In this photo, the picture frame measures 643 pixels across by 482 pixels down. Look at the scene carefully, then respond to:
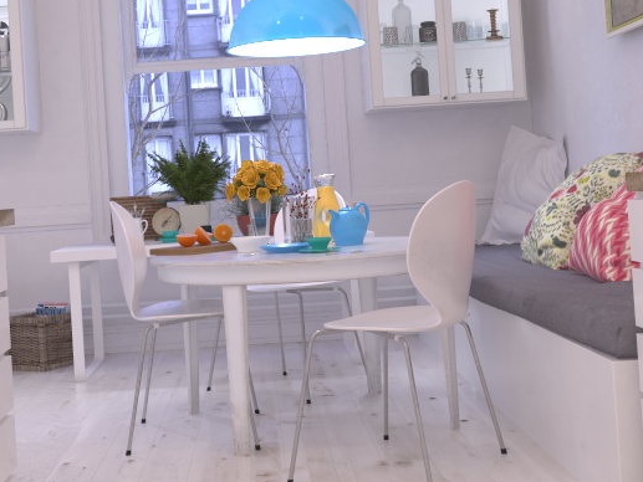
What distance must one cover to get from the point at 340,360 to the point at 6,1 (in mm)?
2524

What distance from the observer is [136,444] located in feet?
12.6

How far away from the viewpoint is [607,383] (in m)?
2.79

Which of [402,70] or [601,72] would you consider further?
[402,70]

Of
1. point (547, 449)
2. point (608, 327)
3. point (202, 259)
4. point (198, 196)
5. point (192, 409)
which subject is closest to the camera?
point (608, 327)

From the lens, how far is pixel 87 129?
6054 millimetres

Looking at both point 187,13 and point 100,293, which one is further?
point 187,13

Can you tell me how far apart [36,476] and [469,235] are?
1537 mm

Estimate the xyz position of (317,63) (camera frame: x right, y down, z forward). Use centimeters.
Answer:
(-2, -100, 617)

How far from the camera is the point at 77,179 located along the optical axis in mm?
6075

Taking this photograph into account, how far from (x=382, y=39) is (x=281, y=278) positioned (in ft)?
8.44

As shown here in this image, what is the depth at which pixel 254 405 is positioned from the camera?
425 centimetres

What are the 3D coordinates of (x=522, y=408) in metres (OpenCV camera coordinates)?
(0.66, 0.55, 3.72)

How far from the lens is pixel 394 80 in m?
5.77

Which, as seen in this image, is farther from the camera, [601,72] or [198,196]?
[198,196]

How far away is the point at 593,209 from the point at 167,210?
8.46 feet

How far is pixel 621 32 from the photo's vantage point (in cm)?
448

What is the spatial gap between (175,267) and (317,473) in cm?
84

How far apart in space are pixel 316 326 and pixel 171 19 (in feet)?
6.33

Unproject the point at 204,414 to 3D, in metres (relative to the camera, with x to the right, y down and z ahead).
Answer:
(-0.45, 0.67, 4.29)

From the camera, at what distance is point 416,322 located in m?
3.35

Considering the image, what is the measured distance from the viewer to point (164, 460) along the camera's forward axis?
359 centimetres

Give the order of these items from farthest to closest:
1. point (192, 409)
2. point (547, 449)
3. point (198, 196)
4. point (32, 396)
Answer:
point (198, 196)
point (32, 396)
point (192, 409)
point (547, 449)
